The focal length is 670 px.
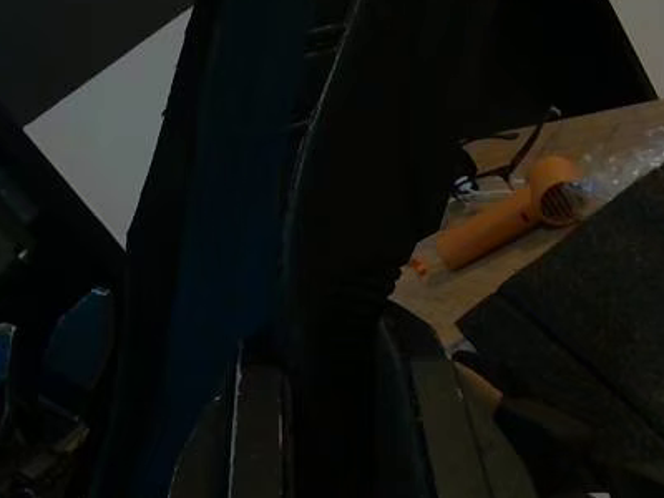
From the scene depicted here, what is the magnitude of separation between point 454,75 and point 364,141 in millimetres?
18

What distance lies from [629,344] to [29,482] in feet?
0.837

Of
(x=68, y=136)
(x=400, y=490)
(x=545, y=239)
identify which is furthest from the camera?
(x=68, y=136)

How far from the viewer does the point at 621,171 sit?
460 millimetres

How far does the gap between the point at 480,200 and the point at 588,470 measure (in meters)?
0.394

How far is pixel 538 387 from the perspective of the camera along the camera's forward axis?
0.301m

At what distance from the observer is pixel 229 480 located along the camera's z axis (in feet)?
0.234

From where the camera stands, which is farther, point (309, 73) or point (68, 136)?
point (68, 136)

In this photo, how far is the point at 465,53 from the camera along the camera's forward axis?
100 mm

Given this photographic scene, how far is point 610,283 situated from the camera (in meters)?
0.307

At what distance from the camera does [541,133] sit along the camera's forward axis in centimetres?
65.8

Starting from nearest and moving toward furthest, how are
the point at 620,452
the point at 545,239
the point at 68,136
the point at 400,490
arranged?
the point at 400,490 → the point at 620,452 → the point at 545,239 → the point at 68,136

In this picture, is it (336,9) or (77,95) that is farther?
(77,95)

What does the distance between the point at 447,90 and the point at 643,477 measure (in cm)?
15.6

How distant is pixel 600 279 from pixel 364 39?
25.0 cm

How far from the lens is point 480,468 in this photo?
0.074 metres

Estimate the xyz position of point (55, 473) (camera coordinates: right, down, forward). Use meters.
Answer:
(-0.121, 0.098, 0.286)

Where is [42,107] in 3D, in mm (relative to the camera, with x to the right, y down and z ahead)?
(-409, -201, 914)

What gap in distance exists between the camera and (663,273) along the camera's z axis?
296 millimetres

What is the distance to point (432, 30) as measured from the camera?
3.80 inches

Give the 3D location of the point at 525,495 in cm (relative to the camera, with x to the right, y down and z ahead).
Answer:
(2.0, 2.6, 7.2)

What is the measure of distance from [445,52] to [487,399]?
0.186 m

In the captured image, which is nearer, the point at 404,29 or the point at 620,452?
the point at 404,29
